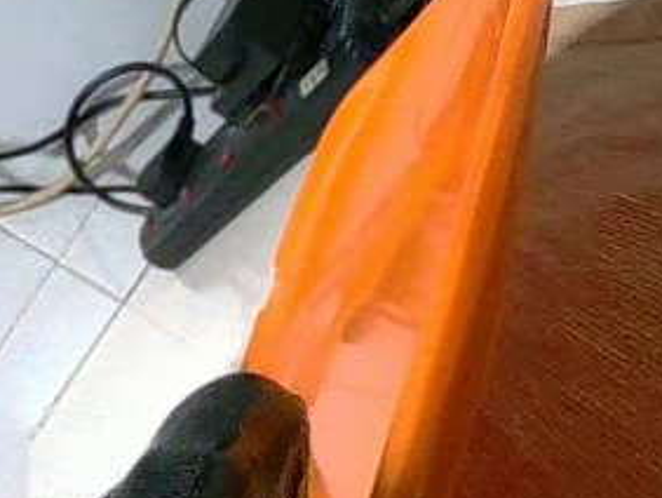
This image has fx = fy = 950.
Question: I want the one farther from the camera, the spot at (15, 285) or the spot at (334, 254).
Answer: The spot at (15, 285)

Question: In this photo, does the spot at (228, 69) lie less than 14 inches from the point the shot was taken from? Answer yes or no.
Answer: No

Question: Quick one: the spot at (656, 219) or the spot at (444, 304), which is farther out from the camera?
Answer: The spot at (656, 219)

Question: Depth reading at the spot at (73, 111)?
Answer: About 28.2 inches

